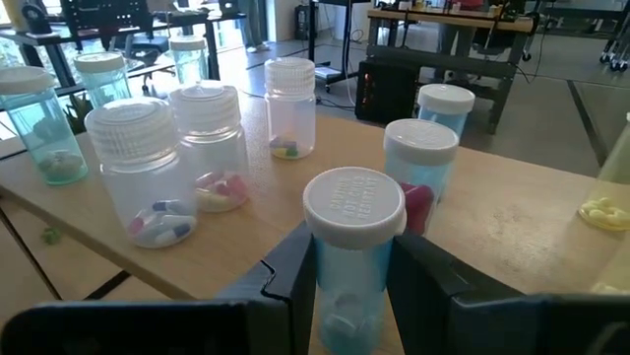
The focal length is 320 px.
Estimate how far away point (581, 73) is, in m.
3.841
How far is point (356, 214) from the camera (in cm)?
8.1
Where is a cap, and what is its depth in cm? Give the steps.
Pixel: (447, 99)
Edges: (418, 96), (473, 102)
Size in the image = sqrt((473 - 418)^2 + (102 - 96)^2) = 55 px
Physical size ≈ 2.5 cm
Depth = focal length * physical size / size in the image = 320 * 2.5 / 55 = 14.5 cm
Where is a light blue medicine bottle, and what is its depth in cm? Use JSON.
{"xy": [355, 215], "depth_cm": 8.0}
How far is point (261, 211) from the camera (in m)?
0.175
